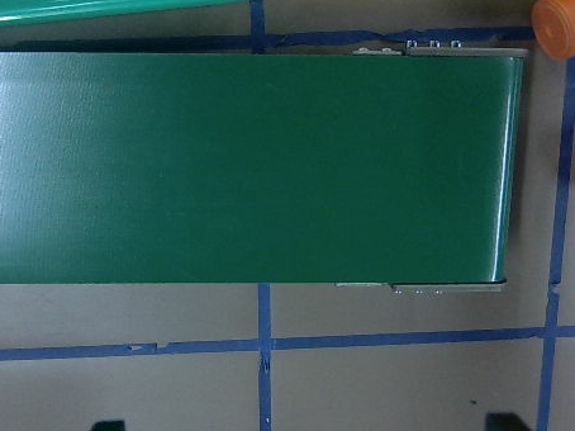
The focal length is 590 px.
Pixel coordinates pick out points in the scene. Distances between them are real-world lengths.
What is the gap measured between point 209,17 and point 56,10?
0.10m

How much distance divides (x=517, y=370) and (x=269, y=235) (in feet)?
0.86

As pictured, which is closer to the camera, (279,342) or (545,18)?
(545,18)

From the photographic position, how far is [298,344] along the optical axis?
48.6 cm

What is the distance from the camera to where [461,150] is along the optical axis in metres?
0.39

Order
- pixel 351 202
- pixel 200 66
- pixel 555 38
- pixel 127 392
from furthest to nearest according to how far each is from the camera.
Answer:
pixel 127 392
pixel 555 38
pixel 351 202
pixel 200 66

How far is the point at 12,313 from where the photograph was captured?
46.2 cm

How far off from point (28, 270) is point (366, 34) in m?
0.29

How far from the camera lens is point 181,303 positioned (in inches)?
18.54

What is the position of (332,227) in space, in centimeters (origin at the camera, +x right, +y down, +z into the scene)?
(3.0, 0.8, 39.4)

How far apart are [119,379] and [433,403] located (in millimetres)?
265

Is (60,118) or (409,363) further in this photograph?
(409,363)

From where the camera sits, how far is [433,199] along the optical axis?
0.40 metres

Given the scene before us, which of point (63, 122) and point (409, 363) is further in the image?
point (409, 363)

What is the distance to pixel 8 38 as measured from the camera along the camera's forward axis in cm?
41.7

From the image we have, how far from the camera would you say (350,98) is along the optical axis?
378mm

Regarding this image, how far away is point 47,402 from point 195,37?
31.9 centimetres

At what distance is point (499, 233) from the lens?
0.40 meters

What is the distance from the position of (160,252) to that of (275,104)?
0.404ft

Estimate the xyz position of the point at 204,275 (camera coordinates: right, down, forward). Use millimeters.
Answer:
(-56, 40, 392)

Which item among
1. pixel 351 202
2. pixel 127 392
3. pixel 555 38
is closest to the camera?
pixel 351 202

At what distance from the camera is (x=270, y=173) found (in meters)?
0.38

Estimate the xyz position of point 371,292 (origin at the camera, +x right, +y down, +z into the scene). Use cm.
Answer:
(6.8, 6.2, 48.1)
